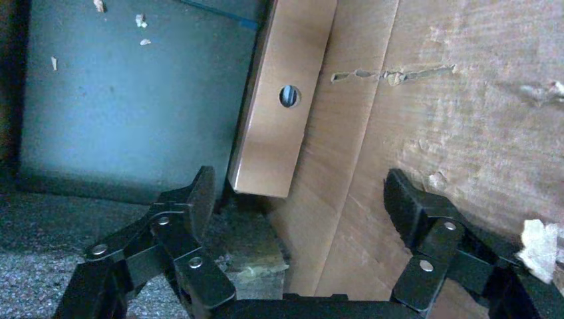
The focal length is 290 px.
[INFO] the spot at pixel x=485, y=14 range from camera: 4.8 inches
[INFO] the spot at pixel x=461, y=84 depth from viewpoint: 5.1 inches
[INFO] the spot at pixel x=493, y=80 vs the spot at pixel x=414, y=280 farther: the spot at pixel x=493, y=80
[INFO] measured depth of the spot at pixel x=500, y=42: 4.6 inches
